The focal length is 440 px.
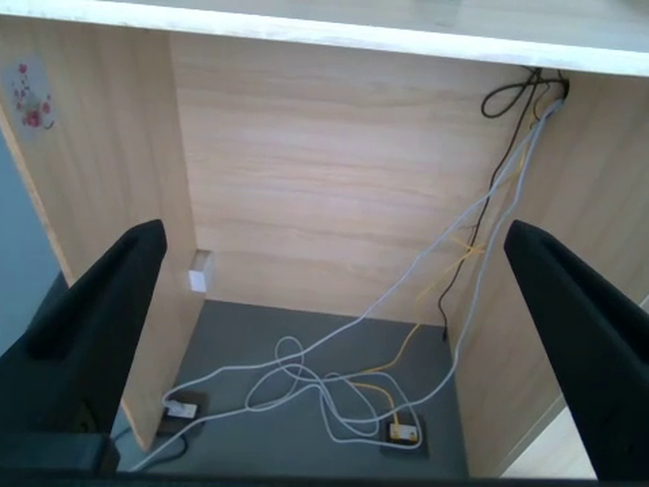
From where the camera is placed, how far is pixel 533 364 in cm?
87.0

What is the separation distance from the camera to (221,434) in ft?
3.664

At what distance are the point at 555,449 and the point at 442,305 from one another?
51.0 centimetres

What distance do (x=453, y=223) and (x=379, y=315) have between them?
399 millimetres

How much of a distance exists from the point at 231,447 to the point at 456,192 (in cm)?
82.9

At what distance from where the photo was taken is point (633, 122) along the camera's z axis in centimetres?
67.4

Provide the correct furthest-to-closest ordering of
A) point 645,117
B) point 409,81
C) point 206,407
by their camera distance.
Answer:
point 206,407 > point 409,81 > point 645,117

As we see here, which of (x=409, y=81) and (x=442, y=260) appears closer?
(x=409, y=81)

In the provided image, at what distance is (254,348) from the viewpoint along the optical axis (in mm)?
1286

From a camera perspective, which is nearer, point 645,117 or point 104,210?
point 645,117

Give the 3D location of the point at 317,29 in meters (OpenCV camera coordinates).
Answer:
(-0.006, -0.184, 0.387)

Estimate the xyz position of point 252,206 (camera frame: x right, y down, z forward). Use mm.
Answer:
(-183, -94, 1145)

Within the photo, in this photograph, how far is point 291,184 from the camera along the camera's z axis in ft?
3.595

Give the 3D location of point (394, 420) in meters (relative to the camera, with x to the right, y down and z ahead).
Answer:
(0.183, 0.461, 1.171)

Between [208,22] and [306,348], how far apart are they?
3.389ft

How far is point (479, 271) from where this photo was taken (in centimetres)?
117.3

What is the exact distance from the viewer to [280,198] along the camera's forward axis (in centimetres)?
112.3

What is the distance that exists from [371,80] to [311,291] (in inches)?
25.60

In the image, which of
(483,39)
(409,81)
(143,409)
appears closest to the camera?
(483,39)

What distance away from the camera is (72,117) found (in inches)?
24.20

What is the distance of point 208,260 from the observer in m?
1.241

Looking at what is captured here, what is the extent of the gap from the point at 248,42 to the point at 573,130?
0.632m
